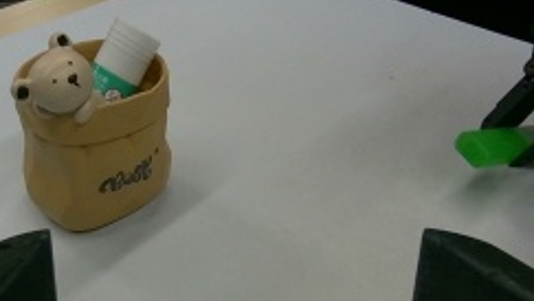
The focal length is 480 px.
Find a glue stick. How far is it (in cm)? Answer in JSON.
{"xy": [128, 49], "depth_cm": 23.8}
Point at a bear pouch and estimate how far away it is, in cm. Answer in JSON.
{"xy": [99, 161], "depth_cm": 23.7}
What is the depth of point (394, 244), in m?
0.273
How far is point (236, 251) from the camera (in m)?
0.264
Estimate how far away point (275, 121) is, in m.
0.351
